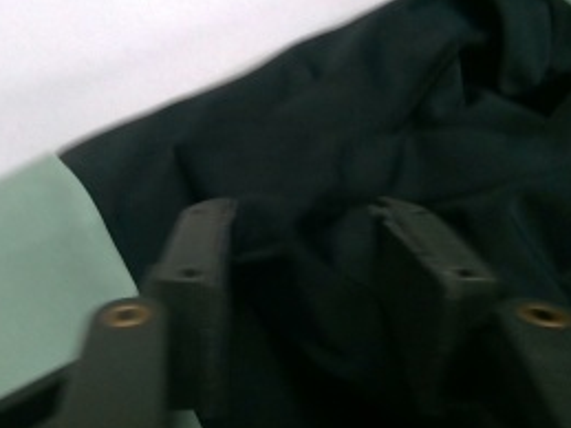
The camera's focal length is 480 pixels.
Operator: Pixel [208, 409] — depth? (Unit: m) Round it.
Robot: Approximately 0.08 meters.
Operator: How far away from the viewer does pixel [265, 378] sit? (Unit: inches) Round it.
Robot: Approximately 4 inches.
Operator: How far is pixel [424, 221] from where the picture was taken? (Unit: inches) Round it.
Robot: I'd say 4 inches.
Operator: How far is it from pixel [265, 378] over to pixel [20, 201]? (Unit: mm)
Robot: About 83 millimeters, straight-line.
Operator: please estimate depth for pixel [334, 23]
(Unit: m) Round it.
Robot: Estimated at 0.24 meters.
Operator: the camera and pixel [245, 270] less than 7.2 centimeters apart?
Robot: No.
